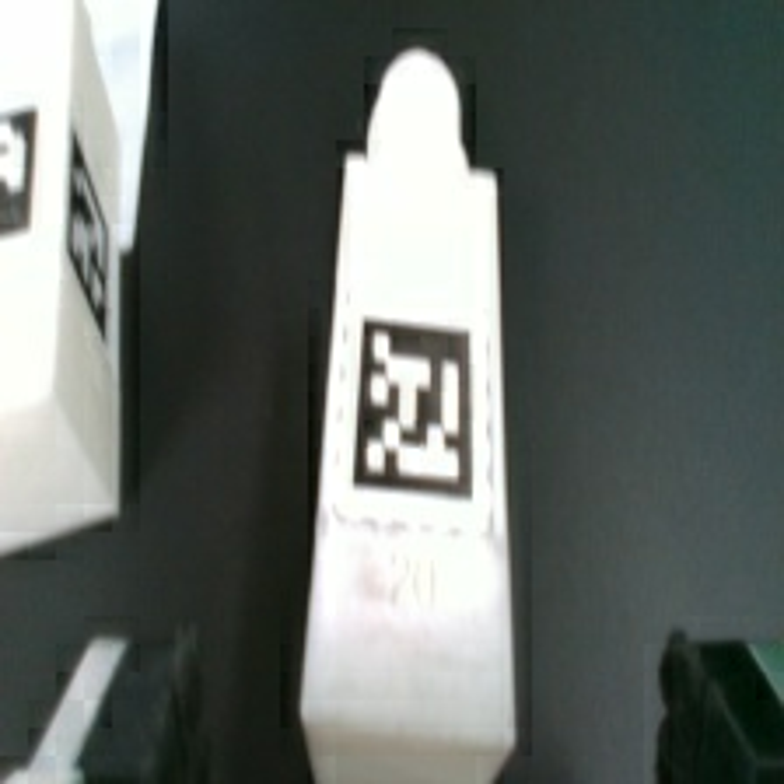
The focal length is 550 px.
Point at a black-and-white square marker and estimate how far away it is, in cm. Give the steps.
Pixel: (414, 386)
Opposite edges: (362, 405), (470, 412)
Size in the image = √((470 - 362)² + (412 - 405)²) = 108 px
True size ≈ 1.8 cm
Depth = focal length · true size / size in the image = 550 · 1.8 / 108 = 9.2 cm
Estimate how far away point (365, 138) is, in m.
0.153
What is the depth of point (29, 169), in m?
0.106
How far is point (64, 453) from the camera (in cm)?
10.1
